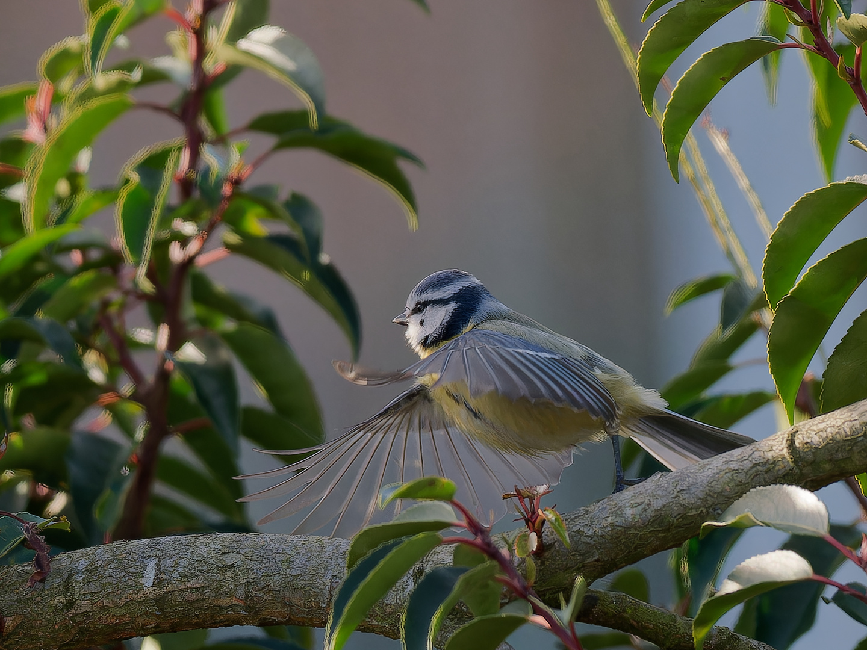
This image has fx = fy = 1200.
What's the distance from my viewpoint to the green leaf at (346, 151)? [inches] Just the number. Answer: 15
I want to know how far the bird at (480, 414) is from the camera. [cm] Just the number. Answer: 33
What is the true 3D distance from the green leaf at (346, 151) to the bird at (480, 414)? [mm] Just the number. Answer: 100
